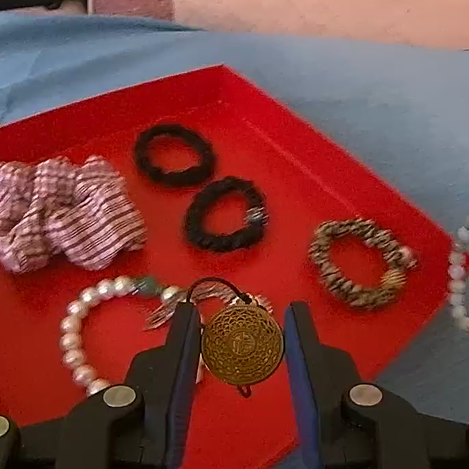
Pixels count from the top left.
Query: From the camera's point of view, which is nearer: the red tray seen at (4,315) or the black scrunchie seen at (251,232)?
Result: the red tray
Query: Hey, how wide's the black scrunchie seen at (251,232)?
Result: 4.5 centimetres
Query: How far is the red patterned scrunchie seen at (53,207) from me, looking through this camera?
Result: 19.7 centimetres
